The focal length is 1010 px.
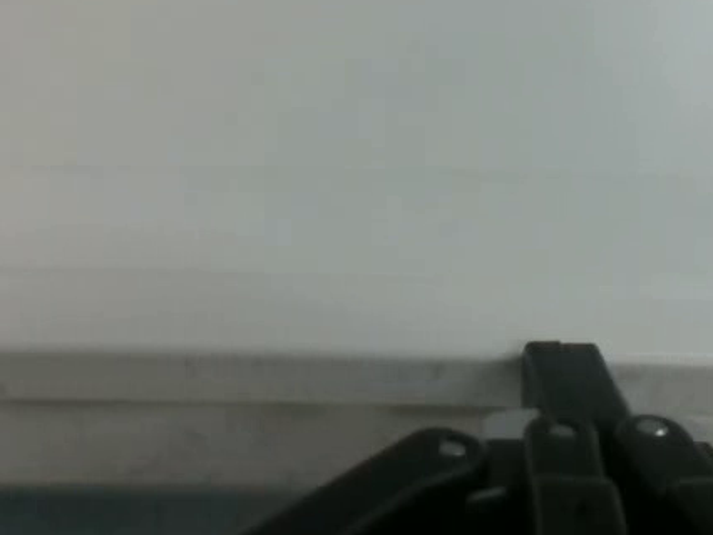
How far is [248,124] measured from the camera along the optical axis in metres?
0.222

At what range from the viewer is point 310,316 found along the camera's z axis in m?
0.186

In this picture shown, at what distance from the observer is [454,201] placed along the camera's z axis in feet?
0.679

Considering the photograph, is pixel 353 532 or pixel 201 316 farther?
pixel 201 316

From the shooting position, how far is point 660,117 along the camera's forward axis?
225 millimetres

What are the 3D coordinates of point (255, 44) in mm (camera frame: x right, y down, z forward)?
(-24, -53, 241)

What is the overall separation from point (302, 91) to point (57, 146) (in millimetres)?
54

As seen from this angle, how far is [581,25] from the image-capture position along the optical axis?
0.247m

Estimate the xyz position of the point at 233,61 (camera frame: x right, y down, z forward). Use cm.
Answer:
(-2.9, -4.8, 23.6)

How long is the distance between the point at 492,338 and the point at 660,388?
0.104ft

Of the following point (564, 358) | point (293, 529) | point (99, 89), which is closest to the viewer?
point (293, 529)

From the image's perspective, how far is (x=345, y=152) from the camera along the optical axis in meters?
0.216

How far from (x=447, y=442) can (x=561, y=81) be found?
12.4 cm

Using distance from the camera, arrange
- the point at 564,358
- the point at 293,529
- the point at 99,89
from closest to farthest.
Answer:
the point at 293,529 → the point at 564,358 → the point at 99,89

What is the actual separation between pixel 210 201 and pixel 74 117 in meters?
0.041

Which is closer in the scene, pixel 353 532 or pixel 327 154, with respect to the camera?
pixel 353 532

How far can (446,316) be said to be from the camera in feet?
0.610

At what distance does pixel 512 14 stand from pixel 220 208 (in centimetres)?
9.5

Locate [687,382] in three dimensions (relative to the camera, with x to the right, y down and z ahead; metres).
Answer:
(0.059, 0.021, 0.181)

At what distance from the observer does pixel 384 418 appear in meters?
0.191

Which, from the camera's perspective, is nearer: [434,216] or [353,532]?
[353,532]

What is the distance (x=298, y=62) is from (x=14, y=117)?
0.064 m

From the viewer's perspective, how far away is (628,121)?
224mm
